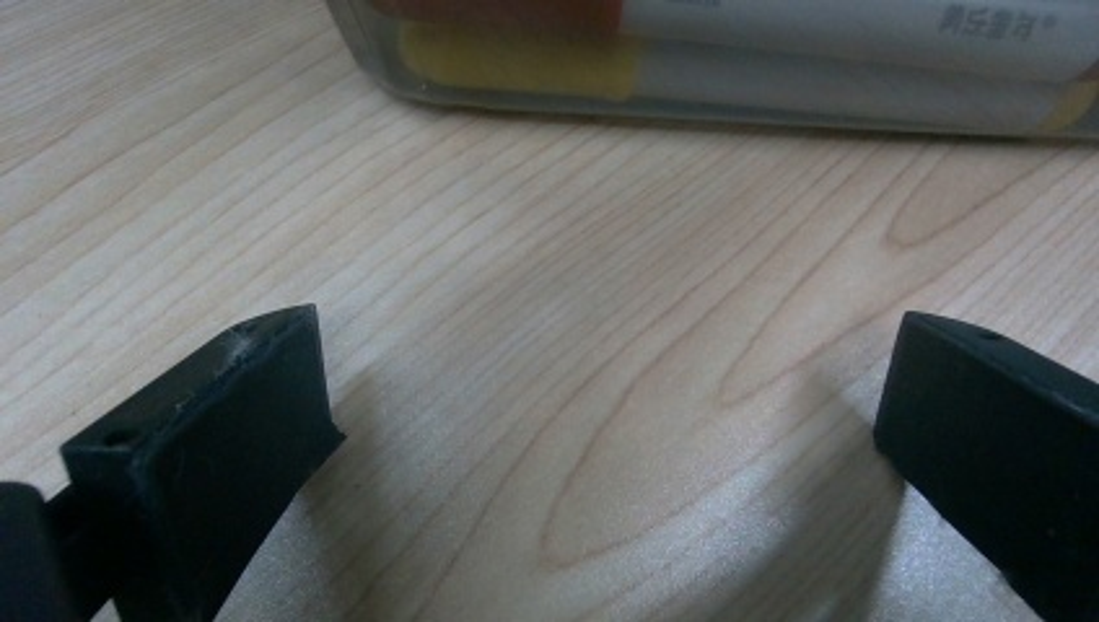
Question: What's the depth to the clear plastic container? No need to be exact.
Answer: about 106mm

